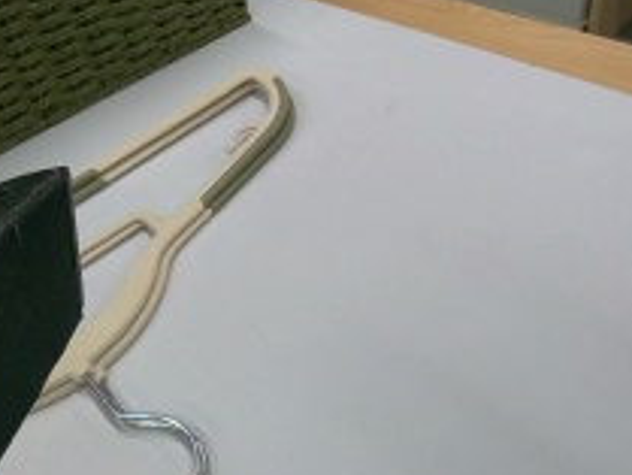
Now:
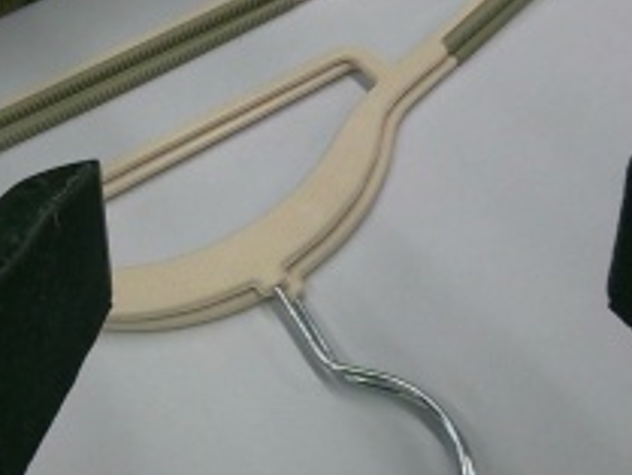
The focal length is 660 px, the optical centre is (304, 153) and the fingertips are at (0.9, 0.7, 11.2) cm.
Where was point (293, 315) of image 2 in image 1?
[99, 393]
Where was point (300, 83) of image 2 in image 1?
[107, 240]
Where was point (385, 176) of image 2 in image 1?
[162, 295]
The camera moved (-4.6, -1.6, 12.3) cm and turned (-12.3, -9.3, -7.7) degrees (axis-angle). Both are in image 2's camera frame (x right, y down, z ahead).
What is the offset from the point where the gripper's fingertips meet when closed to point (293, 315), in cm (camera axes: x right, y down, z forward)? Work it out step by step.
In image 1: (99, 393)
Lens distortion: small
Corrected for the turn = (99, 393) rotated by (12.3, 9.3, 7.7) degrees = (200, 217)
Parallax in y = 217 − 315 = -98 px
Pixels from centre = 217 − 153 = 64 px
Depth = (focal length × move down − pixels from centre × move ahead) ÷ parallax = (660 × (-1.6) − 64 × 12.3) ÷ (-98) = (-1056 − 787.2) ÷ (-98) = -1843.2 ÷ (-98) = 18.8 cm
Right of the camera = (x − centre x) × depth ÷ focal length = (293 − 304) × 18.8 ÷ 660 = -0.3 cm
Down from the camera = (y − centre y) × depth ÷ focal length = (315 − 153) × 18.8 ÷ 660 = 4.6 cm
From the fingertips = (right, down, depth) − fingertips = (-0.3, 4.6, 18.8) − (0.9, 0.7, 11.2) = (-1.2, 3.9, 7.6) cm
Between the fingers? no
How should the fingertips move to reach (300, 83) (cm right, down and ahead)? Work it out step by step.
In image 1: (107, 240)
Lens distortion: small
Corrected for the turn = (107, 240) rotated by (12.3, 9.3, 7.7) degrees = (219, 78)
Parallax in x = 219 − 300 = -81 px
Pixels from centre = 219 − 304 = -85 px
Depth = (focal length × move right − pixels from centre × move ahead) ÷ parallax = (660 × (-4.6) − (-85) × 12.3) ÷ (-81) = (-3036 − (-1045.5)) ÷ (-81) = -1990.5 ÷ (-81) = 24.6 cm
Right of the camera = (x − centre x) × depth ÷ focal length = (300 − 304) × 24.6 ÷ 660 = -0.1 cm
Down from the camera = (y − centre y) × depth ÷ focal length = (83 − 153) × 24.6 ÷ 660 = -2.6 cm
From the fingertips = (right, down, depth) − fingertips = (-0.1, -2.6, 24.6) − (0.9, 0.7, 11.2) = (-1.0, -3.3, 13.4) cm
Between the fingers? no
